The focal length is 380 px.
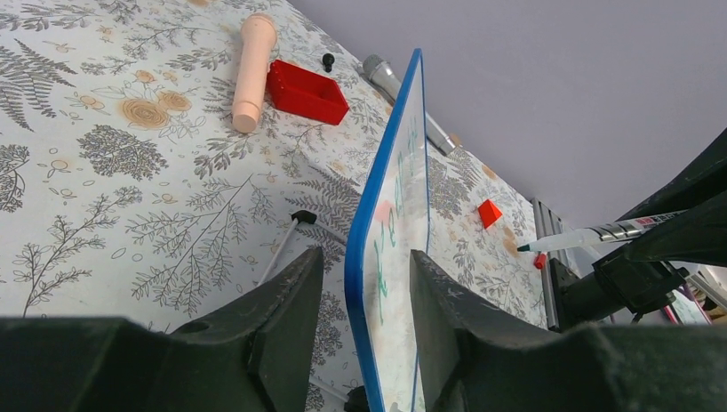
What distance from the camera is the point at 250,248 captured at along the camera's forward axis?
32.2 centimetres

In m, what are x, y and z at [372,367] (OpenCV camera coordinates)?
(0.004, 0.060, 0.141)

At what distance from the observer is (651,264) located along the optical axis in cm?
48.0

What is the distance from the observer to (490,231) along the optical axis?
1.987ft

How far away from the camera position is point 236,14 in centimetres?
59.5

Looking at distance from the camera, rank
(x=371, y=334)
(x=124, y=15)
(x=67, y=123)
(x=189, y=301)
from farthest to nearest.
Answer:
(x=124, y=15)
(x=67, y=123)
(x=189, y=301)
(x=371, y=334)

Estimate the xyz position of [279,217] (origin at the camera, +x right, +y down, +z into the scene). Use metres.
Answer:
(-0.079, 0.011, 0.364)

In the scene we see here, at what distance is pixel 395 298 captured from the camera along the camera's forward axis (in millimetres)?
196

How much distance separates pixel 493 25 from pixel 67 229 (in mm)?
717

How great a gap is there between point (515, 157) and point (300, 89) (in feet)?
1.626

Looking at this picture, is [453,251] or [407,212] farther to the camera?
[453,251]

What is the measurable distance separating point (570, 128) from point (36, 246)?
2.692 feet

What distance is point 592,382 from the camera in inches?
1.24

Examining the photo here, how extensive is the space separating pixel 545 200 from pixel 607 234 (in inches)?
27.35

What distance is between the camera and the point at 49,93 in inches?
12.21

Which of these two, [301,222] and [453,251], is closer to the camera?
[301,222]

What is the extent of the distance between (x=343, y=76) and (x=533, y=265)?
45.2 cm

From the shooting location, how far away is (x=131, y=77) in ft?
1.231

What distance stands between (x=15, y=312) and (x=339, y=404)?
203 mm

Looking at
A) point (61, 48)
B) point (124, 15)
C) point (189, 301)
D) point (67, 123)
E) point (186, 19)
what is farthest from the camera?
point (186, 19)

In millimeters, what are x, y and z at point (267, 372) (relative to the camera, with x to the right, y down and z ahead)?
(-17, 30, 68)

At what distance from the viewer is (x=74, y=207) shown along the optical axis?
10.27 inches
